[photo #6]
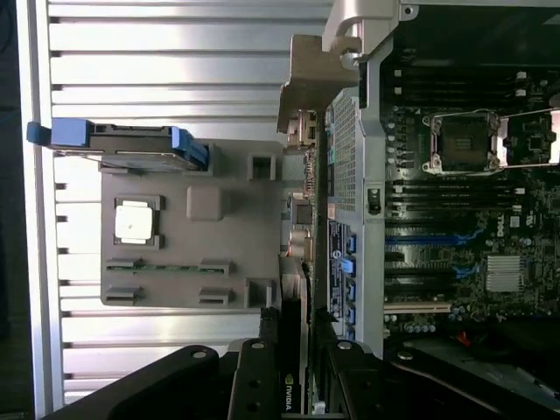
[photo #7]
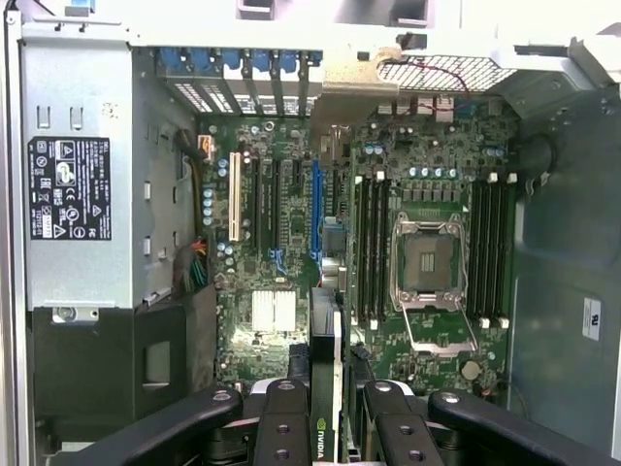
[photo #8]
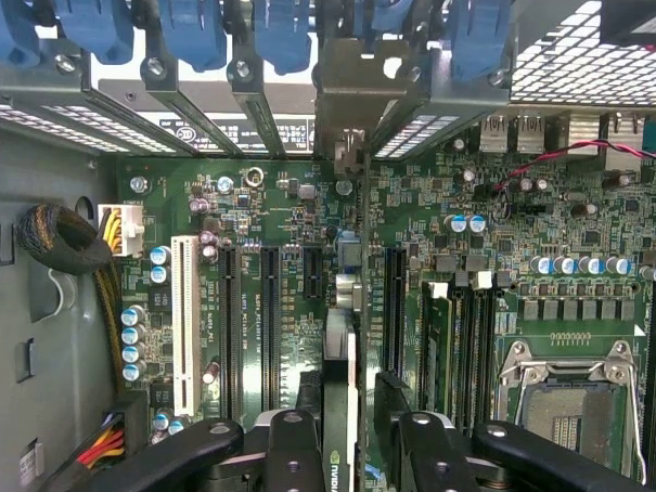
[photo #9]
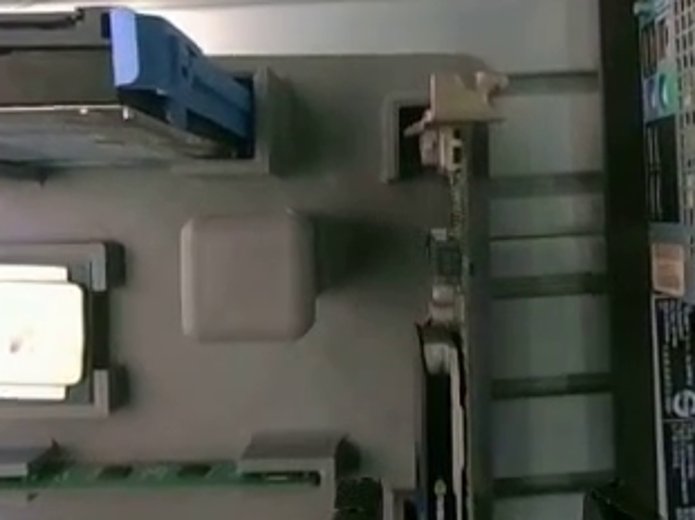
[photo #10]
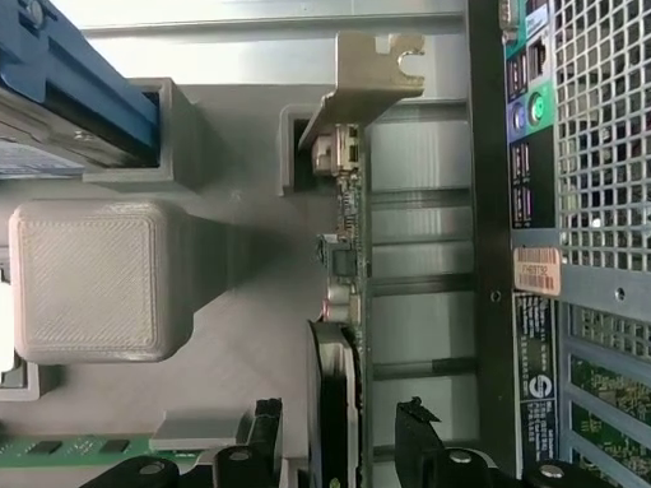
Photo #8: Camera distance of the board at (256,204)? About 0.211 metres
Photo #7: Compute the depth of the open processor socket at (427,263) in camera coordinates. About 0.393 metres
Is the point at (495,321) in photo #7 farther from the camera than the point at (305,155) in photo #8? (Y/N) Y
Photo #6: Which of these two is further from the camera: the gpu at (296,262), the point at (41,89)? The point at (41,89)
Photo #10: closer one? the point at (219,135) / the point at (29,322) The point at (29,322)
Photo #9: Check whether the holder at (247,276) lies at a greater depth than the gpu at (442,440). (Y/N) N
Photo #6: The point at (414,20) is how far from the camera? About 0.266 metres
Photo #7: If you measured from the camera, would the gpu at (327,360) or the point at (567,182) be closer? The gpu at (327,360)
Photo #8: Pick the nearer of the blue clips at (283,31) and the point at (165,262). The blue clips at (283,31)
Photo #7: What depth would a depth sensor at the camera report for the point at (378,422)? About 0.087 metres
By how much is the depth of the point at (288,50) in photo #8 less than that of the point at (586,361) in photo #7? 0.196 metres
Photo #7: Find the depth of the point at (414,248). About 0.391 metres
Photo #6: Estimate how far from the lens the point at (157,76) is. About 0.420 metres
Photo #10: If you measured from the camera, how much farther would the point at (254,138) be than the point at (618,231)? About 0.080 metres
